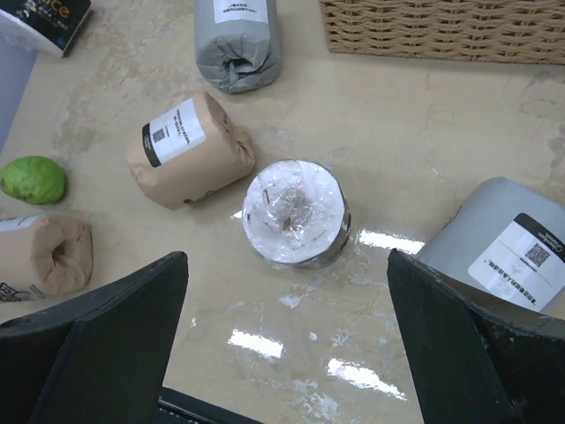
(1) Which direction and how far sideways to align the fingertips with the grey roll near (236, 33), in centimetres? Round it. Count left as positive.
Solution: 6
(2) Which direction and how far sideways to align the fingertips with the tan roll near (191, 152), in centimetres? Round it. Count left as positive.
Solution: 10
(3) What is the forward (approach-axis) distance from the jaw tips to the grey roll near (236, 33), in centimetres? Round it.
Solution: 32
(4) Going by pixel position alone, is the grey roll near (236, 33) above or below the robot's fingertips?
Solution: above
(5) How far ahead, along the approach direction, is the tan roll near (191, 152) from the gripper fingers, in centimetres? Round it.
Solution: 21
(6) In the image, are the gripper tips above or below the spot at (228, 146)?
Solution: below
